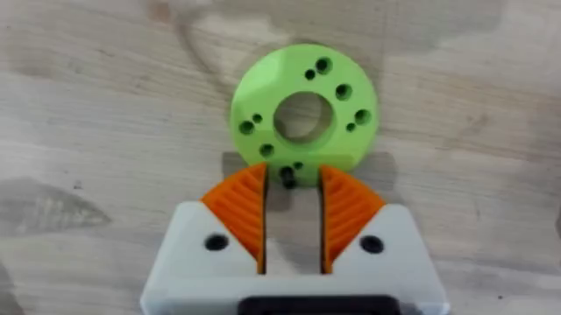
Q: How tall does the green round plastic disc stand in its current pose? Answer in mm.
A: 44
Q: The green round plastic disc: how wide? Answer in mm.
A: 85
